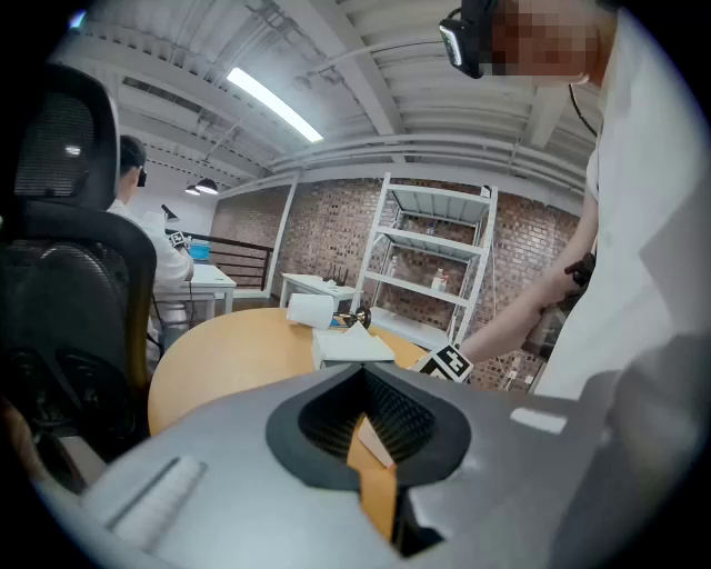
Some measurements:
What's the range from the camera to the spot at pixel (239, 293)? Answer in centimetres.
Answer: 242.9 cm.
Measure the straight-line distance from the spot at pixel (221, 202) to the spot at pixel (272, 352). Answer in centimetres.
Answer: Somewhere around 630.8 cm.
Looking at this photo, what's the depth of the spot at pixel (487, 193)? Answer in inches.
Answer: 42.3 in.
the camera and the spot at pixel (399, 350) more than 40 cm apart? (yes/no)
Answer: yes
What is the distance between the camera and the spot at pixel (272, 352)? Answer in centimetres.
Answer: Estimated at 48.9 cm.
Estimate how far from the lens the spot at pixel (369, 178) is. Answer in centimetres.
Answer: Approximately 222.7 cm.
